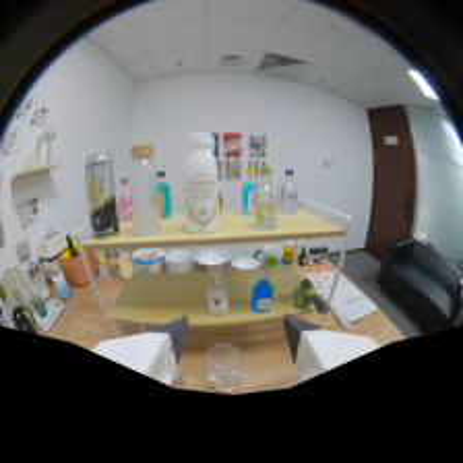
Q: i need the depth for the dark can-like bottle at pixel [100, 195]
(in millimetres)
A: 227 millimetres
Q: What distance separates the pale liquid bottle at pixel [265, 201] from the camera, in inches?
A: 10.4 inches
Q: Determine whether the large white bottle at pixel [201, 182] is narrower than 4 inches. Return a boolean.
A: True
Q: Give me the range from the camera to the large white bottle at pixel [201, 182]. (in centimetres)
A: 24.2 centimetres
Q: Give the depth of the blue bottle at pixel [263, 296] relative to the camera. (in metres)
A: 0.317 metres
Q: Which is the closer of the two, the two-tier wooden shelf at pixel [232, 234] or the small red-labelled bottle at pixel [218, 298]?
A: The two-tier wooden shelf
